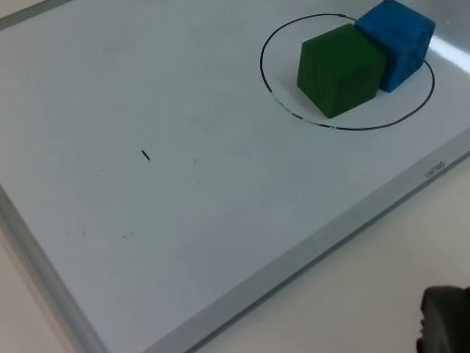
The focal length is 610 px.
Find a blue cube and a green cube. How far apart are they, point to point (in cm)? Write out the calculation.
Blue cube: pixel (398, 39), depth ≈ 50.4 cm
Green cube: pixel (339, 71), depth ≈ 48.3 cm
Offset across the image ≈ 5.9 cm
Depth offset = 50.4 - 48.3 = 2.1 cm
Straight-line distance = sqrt(offset across the image^2 + depth offset^2) = sqrt(5.9^2 + 2.1^2) = 6.3 cm
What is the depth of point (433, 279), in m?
0.425
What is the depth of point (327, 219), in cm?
45.5
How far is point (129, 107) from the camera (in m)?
0.535
